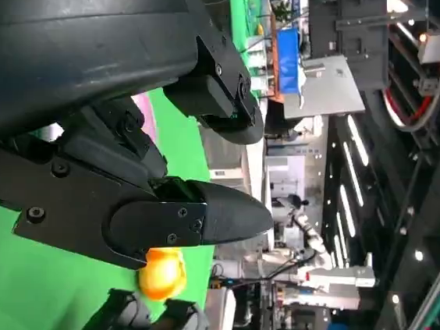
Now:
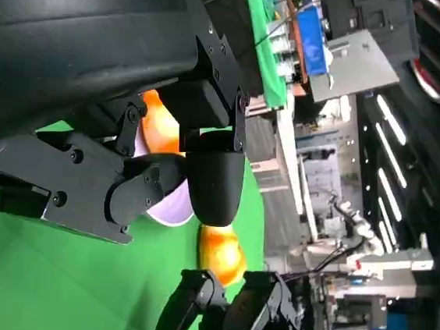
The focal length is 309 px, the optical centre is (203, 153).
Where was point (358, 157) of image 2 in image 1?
[323, 172]
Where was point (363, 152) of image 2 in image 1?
[328, 168]
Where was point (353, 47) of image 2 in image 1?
[328, 71]
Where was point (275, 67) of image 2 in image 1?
[251, 78]
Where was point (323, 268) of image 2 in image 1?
[274, 277]
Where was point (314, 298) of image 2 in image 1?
[263, 304]
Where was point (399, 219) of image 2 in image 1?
[352, 235]
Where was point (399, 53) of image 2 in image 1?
[369, 82]
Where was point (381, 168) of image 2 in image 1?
[342, 185]
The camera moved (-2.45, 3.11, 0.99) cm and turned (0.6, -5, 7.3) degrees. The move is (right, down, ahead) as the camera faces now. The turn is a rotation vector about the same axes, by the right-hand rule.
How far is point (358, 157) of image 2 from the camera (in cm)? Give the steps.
Match in image 1: (323, 172)
Lens distortion: small
Corrected for the turn = (323, 172) rotated by (-0.6, 5, -7.3) degrees = (357, 158)
Shift in x = 357 - 358 = -1 px, too small to triangulate
Estimated depth ~ 515.8 cm
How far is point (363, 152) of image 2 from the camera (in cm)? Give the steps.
Match in image 1: (328, 168)
Lens distortion: small
Corrected for the turn = (328, 168) rotated by (-0.6, 5, -7.3) degrees = (362, 153)
Shift in x = 362 - 363 = -1 px, too small to triangulate
Estimated depth ~ 512.8 cm
